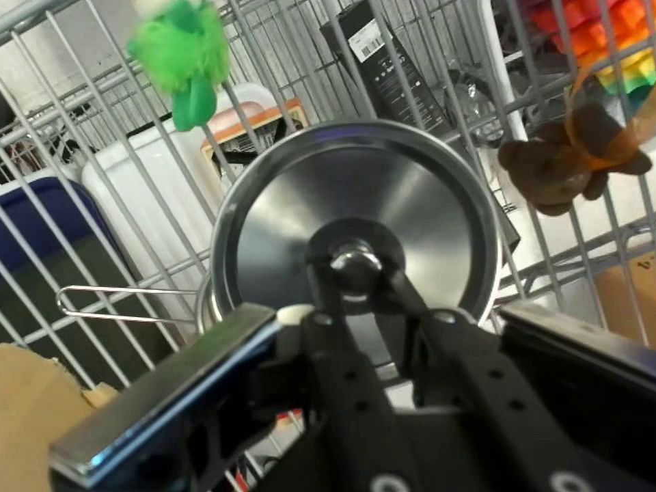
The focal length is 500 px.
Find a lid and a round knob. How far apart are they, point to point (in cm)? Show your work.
Lid: pixel (271, 225), depth ≈ 18.8 cm
Round knob: pixel (357, 262), depth ≈ 17.0 cm
Offset across the image ≈ 3.2 cm
Depth offset = 18.8 − 17.0 = 1.8 cm
Straight-line distance = √(offset across the image² + depth offset²) = √(3.2² + 1.8²) = 3.7 cm
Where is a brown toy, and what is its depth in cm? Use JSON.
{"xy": [558, 164], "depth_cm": 24.9}
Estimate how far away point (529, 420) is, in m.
0.089
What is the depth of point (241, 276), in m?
0.190
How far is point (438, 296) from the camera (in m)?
0.188
